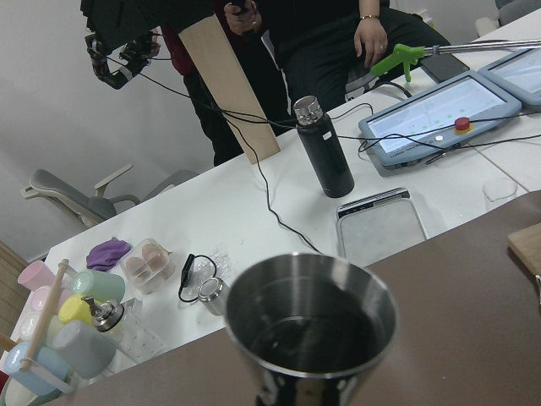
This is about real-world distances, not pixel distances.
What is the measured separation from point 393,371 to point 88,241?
1.05 meters

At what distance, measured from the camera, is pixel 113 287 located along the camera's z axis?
2.582 feet

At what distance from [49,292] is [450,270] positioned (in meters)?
0.69

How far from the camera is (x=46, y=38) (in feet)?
6.55

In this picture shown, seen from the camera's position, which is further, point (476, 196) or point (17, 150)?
point (17, 150)

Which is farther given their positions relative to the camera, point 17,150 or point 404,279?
point 17,150

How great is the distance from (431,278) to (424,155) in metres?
0.38

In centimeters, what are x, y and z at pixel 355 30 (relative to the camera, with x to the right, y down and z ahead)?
(27.8, -57.6, 129.0)

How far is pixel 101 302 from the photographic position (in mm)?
749

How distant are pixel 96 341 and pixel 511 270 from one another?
2.074ft

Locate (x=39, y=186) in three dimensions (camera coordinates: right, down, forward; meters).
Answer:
(-0.833, -0.068, 1.413)

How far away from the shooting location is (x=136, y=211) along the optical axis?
1225 mm

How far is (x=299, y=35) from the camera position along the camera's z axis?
4.373 feet

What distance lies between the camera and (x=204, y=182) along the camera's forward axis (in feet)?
3.85

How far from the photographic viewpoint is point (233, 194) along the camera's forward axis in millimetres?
1058

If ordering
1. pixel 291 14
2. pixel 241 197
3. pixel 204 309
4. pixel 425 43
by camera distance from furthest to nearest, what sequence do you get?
pixel 291 14 → pixel 425 43 → pixel 241 197 → pixel 204 309

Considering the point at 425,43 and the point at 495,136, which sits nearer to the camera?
the point at 495,136

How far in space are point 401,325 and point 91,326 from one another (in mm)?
519

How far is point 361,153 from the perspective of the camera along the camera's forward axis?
0.95 m

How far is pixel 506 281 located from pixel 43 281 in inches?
41.73

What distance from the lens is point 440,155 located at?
2.702ft

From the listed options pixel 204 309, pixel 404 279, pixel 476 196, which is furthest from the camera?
pixel 204 309

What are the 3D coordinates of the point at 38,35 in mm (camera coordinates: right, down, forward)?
(-1178, -859, 1983)
